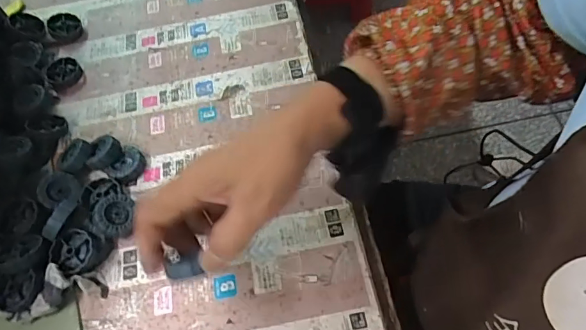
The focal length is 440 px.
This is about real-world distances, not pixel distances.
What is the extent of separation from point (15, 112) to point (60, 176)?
100mm

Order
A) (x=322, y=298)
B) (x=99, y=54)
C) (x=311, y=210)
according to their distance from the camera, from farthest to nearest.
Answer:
(x=99, y=54)
(x=311, y=210)
(x=322, y=298)

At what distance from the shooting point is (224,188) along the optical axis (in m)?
0.287

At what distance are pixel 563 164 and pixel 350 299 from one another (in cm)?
19.4

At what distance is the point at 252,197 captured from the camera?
0.273 meters

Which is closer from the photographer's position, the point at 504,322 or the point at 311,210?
the point at 504,322

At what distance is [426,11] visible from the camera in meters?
0.318

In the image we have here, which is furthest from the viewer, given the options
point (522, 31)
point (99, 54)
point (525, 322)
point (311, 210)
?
point (99, 54)

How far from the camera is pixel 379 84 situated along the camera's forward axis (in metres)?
0.322

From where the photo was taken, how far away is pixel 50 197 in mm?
415

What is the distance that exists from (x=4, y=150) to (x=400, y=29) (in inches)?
15.77

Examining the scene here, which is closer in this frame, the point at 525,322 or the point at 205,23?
the point at 525,322

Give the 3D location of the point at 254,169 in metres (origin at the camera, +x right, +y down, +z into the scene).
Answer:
(-0.025, 0.003, 0.282)

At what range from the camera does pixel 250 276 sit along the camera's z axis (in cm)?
38.2

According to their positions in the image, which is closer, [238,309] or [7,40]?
[238,309]

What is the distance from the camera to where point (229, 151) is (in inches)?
11.34

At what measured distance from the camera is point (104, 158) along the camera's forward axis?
1.419 ft

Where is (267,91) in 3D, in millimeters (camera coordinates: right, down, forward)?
(-29, -81, 481)

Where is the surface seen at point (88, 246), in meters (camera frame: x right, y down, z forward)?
(-0.180, 0.072, 0.384)

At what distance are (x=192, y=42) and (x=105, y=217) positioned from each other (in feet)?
0.774

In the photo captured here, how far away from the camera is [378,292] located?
379 millimetres

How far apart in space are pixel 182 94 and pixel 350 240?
24.7 centimetres

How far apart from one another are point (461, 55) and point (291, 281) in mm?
229
